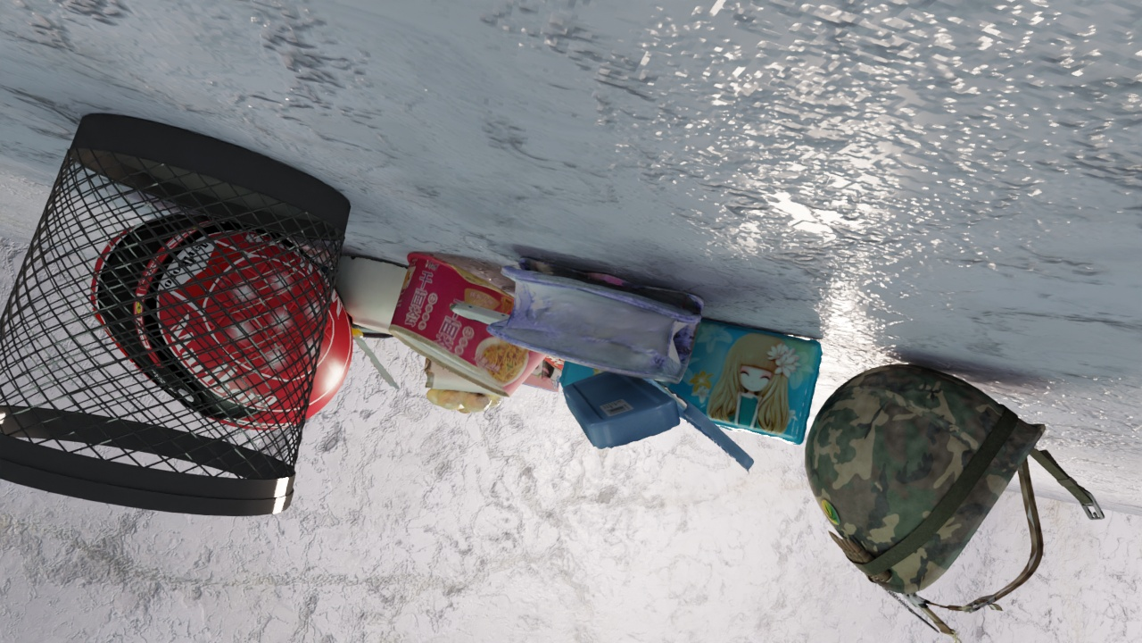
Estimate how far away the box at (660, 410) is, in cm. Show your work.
Edges: (563, 385), (753, 463)
True span ≈ 15.4 cm
Apparent span = √((753 − 563)² + (463 − 385)²) = 205 px
Focal length ≈ 820 px
Distance from the camera = focal length × true span ÷ apparent span = 820 × 15.4 ÷ 205 = 61.6 cm
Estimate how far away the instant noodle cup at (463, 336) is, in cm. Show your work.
Edges: (406, 269), (541, 361)
True span ≈ 16.2 cm
Apparent span = √((541 − 406)² + (361 − 269)²) = 163 px
Distance from the camera = focal length × true span ÷ apparent span = 820 × 16.2 ÷ 163 = 81.5 cm
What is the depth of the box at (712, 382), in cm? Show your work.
Edges: (566, 362), (809, 416)
True span ≈ 23.8 cm
Apparent span = √((809 − 566)² + (416 − 362)²) = 249 px
Distance from the camera = focal length × true span ÷ apparent span = 820 × 23.8 ÷ 249 = 78.4 cm
